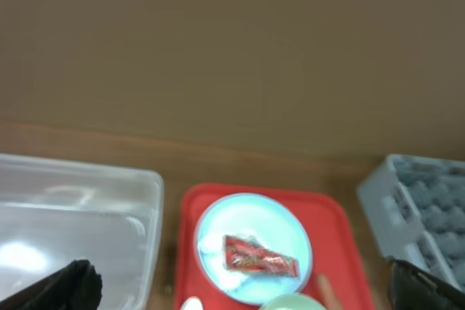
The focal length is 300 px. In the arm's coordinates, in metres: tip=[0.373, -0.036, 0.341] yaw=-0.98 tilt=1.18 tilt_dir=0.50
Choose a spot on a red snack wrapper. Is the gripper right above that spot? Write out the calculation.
Red snack wrapper: pixel (248, 258)
Where the gripper would land: below the image
Offset right in the image ~ 0.080 m
Offset up in the image ~ 0.153 m
Image right, in the arm's axes = (cos(yaw), sin(yaw)) = (cos(-0.98), sin(-0.98)) = (0.557, -0.830)
Image up, in the arm's axes = (-sin(yaw), cos(yaw)) = (0.830, 0.557)
Move = offset right * image right + offset up * image up = 0.080 * (0.557, -0.830) + 0.153 * (0.830, 0.557) = (0.172, 0.019) m
Goal = tip + move = (0.373, -0.036) + (0.172, 0.019) = (0.545, -0.017) m
Distance to move = sqrt(0.172**2 + 0.019**2) = 0.173 m
Lined up (within 0.02 m)? 0.173 >= 0.02, so no
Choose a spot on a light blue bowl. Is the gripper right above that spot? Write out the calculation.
Light blue bowl: pixel (250, 213)
Where the gripper would land: below the image
Offset right in the image ~ 0.091 m
Offset up in the image ~ 0.249 m
Image right, in the arm's axes = (cos(yaw), sin(yaw)) = (cos(-0.98), sin(-0.98)) = (0.557, -0.830)
Image up, in the arm's axes = (-sin(yaw), cos(yaw)) = (0.830, 0.557)
Move = offset right * image right + offset up * image up = 0.091 * (0.557, -0.830) + 0.249 * (0.830, 0.557) = (0.257, 0.063) m
Goal = tip + move = (0.373, -0.036) + (0.257, 0.063) = (0.630, 0.027) m
Distance to move = sqrt(0.257**2 + 0.063**2) = 0.265 m
Lined up (within 0.02 m)? 0.265 >= 0.02, so no
